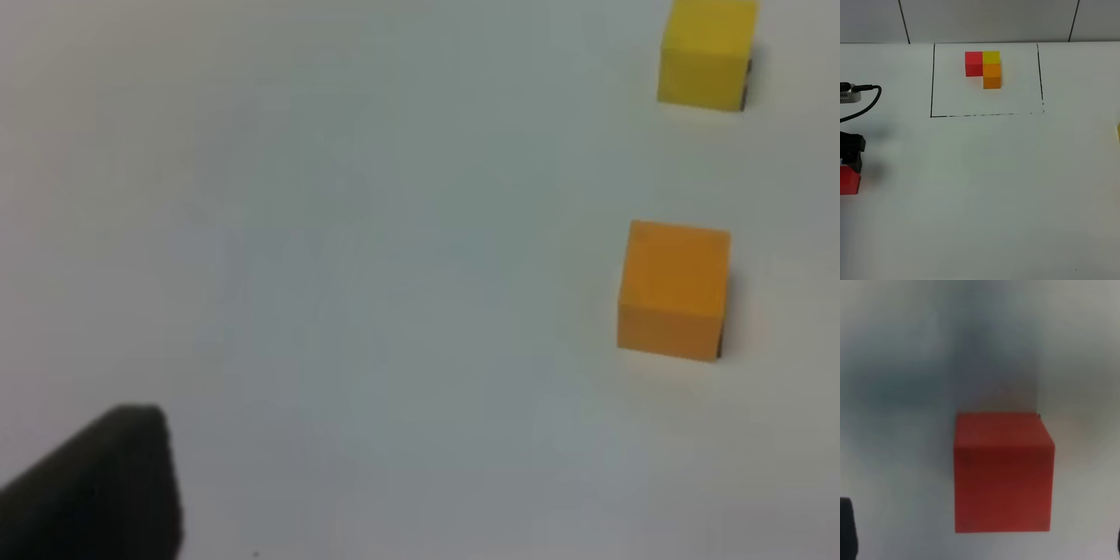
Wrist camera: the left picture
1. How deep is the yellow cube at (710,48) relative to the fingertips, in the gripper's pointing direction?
About 316 mm
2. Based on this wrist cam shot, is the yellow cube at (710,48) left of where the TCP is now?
No
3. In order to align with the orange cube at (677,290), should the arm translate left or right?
Right
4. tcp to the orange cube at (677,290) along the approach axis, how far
About 207 mm
